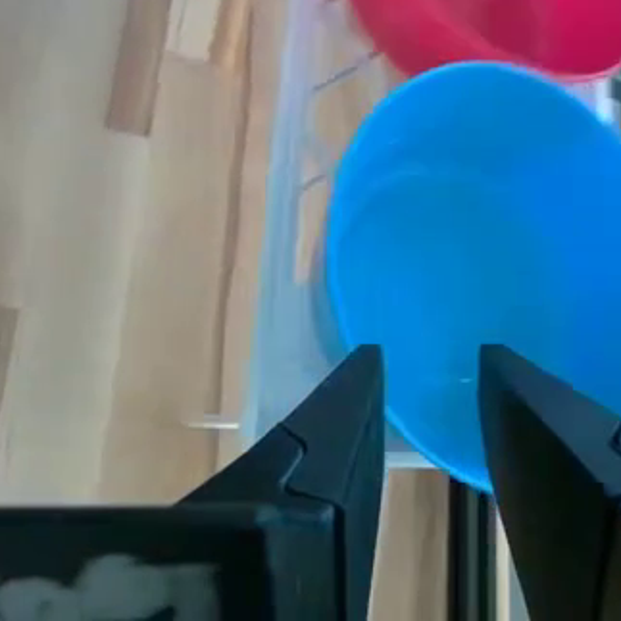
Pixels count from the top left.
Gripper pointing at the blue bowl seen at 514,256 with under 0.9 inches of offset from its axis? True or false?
False

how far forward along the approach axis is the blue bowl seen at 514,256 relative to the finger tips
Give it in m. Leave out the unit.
0.108

